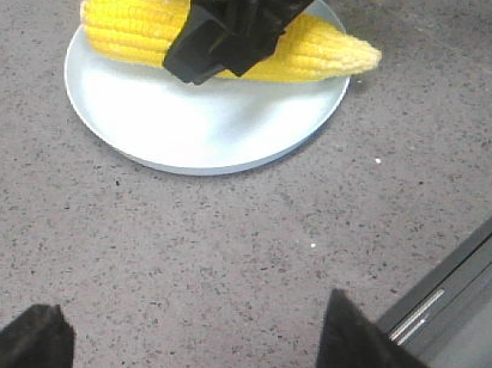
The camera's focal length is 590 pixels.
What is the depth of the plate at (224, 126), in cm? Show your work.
Actual size ≈ 15.4 cm
Edge pixels: (67, 88), (311, 134)
Size in the image = √((311 − 67)² + (134 − 88)²) = 248 px
Depth = focal length × actual size / size in the image = 590 × 15.4 / 248 = 36.6 cm
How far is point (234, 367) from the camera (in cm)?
28.7
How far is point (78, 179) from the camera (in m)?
0.355
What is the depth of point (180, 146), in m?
0.357
